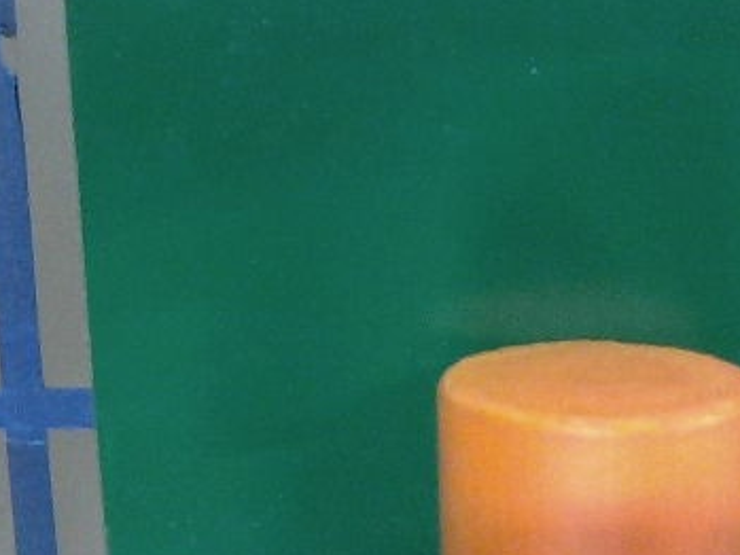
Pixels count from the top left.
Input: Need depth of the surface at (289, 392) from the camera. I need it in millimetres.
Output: 164 mm
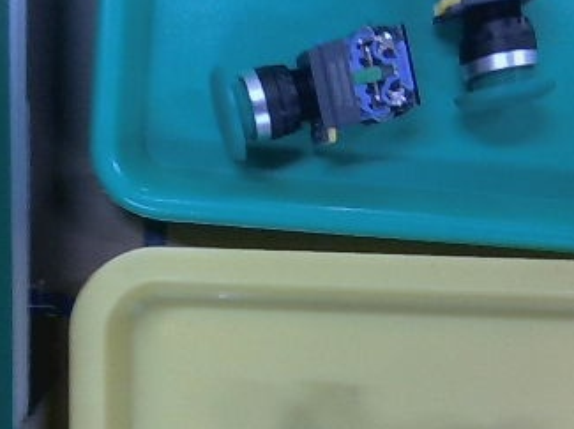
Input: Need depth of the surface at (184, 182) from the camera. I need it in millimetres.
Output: 351 mm
